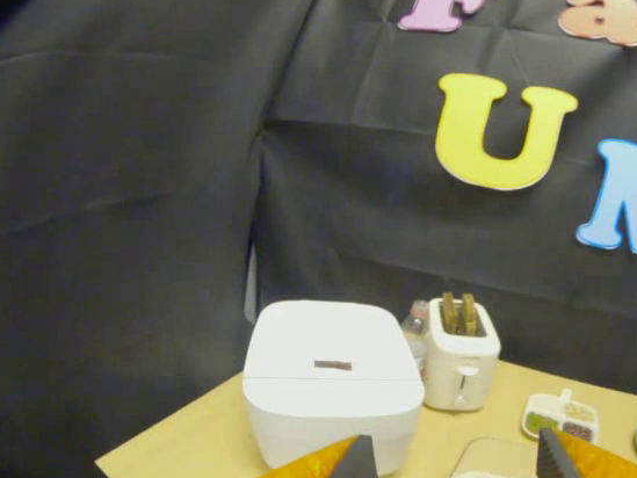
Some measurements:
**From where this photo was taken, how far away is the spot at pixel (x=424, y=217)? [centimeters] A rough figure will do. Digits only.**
93

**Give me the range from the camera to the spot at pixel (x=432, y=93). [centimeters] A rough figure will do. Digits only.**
90

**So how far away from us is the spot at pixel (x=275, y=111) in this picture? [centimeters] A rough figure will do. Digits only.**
115

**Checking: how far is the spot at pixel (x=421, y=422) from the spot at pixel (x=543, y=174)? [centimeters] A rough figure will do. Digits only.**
70

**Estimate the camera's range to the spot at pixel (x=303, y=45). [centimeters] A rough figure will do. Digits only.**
110

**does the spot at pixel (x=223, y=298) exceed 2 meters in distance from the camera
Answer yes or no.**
No.

